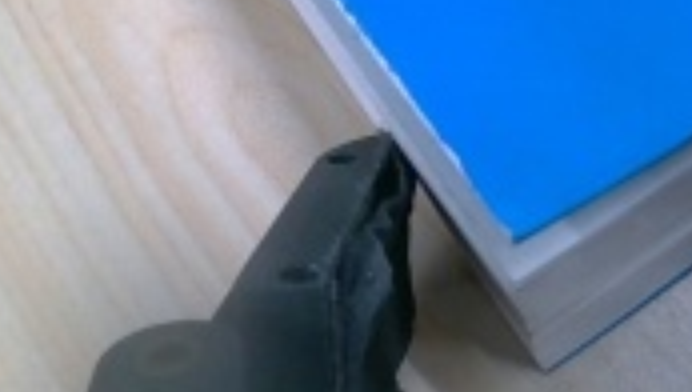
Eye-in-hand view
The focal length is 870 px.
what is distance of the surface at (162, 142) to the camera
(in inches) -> Roughly 5.1 in from the viewpoint.
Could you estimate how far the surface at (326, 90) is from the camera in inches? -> It's 5.0 in away.
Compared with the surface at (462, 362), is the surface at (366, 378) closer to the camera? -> Yes
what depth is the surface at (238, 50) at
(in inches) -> Its depth is about 5.2 in.
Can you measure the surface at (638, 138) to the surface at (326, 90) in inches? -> About 2.6 in, straight-line.
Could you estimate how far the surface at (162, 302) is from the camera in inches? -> Roughly 4.8 in from the viewpoint.
